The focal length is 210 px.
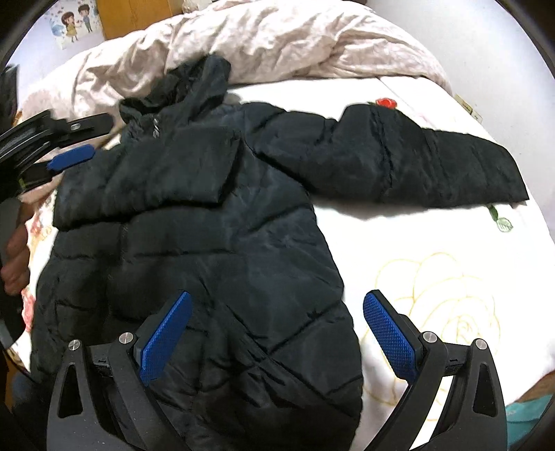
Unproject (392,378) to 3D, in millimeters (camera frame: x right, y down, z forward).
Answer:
(103, 132, 138)

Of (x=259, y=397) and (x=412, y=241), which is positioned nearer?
(x=259, y=397)

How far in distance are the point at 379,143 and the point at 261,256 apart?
179 mm

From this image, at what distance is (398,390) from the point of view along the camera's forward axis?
0.426 ft

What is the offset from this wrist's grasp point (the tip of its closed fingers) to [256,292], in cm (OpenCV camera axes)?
(-1.8, 1.2, 3.6)

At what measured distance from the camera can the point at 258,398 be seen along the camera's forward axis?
126 mm

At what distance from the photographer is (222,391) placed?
13.3 centimetres

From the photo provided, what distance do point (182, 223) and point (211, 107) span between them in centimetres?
23.1

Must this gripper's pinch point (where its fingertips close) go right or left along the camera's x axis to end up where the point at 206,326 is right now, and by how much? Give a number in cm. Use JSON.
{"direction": "left", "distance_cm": 5.9}

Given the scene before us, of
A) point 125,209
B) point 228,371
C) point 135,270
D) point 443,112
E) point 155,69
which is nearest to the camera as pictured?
point 228,371

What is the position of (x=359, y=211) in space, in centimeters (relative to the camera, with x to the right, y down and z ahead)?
(9.1, -2.3, 22.6)

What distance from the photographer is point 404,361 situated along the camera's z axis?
0.203ft

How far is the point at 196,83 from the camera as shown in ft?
1.031

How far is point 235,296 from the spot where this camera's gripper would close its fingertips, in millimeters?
53

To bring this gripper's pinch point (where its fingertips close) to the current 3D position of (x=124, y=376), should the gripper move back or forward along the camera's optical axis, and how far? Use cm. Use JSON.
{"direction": "back", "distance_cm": 8.6}

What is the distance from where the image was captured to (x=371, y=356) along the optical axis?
0.152 m

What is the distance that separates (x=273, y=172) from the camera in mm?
231

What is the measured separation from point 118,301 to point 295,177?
0.240 m

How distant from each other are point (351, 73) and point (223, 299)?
1.829 feet

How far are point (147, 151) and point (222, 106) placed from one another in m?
0.152

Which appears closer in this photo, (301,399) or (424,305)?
(301,399)

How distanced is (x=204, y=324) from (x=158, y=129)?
34.5 centimetres

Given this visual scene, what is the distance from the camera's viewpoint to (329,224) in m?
0.222

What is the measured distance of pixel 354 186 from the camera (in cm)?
20.8

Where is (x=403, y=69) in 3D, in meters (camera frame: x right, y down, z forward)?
(0.317, -0.408, 0.346)

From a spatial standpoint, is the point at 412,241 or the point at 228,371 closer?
the point at 228,371

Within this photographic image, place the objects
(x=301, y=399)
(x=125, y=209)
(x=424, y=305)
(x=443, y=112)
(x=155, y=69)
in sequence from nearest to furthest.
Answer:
(x=301, y=399), (x=424, y=305), (x=125, y=209), (x=443, y=112), (x=155, y=69)
